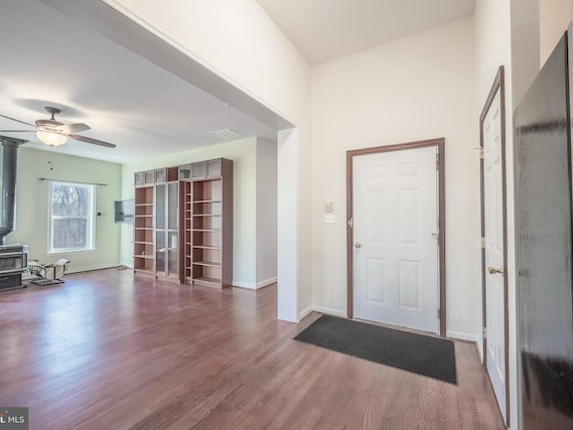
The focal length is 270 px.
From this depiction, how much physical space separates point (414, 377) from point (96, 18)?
308 centimetres

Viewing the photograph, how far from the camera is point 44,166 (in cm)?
565

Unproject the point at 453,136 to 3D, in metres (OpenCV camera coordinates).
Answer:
(1.68, -0.79, 2.72)

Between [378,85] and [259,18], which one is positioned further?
[378,85]

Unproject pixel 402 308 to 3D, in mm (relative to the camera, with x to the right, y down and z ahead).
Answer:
(1273, 1032, 2959)

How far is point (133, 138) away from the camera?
492cm

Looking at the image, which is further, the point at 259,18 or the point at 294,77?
the point at 294,77

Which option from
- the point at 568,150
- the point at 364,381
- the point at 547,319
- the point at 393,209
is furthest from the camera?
the point at 393,209

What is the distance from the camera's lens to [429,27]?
2793 mm

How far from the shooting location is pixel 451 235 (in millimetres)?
2723

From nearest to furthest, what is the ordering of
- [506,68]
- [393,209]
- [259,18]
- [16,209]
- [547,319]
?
[547,319] < [506,68] < [259,18] < [393,209] < [16,209]

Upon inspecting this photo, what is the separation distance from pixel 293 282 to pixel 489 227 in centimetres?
197

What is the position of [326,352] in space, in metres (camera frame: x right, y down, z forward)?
(0.37, 1.28, 2.47)

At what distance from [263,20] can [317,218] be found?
7.17 ft

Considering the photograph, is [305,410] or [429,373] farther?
[429,373]

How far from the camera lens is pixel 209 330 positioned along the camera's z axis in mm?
2970

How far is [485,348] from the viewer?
2207 mm

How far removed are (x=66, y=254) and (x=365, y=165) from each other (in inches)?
270

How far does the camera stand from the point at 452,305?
2.74m

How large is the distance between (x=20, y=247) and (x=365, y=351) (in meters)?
6.20

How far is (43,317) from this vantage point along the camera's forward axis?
3357mm

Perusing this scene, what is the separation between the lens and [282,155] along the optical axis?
10.5 ft

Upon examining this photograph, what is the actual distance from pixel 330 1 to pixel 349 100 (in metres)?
1.05
